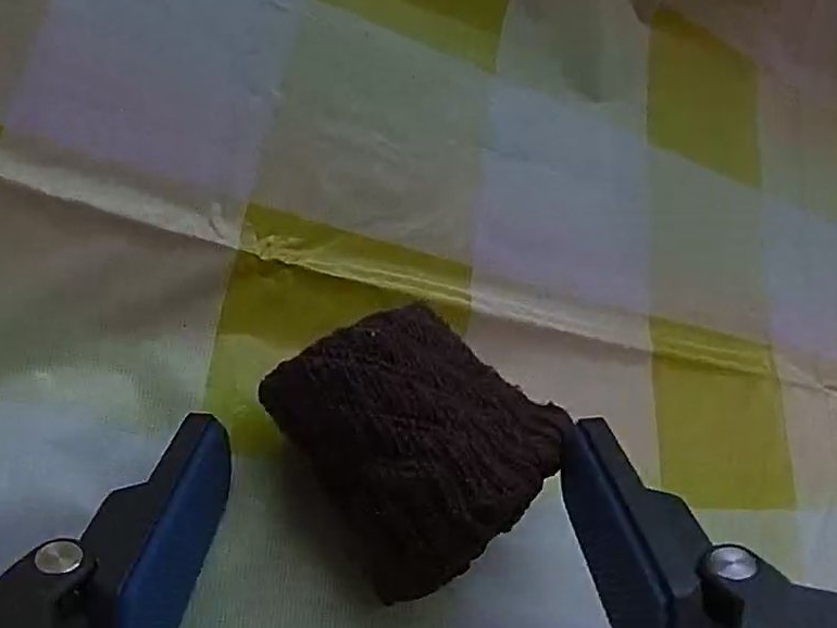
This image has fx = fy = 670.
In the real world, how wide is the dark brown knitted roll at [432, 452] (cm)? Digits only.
3.9
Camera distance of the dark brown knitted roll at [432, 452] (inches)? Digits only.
4.3
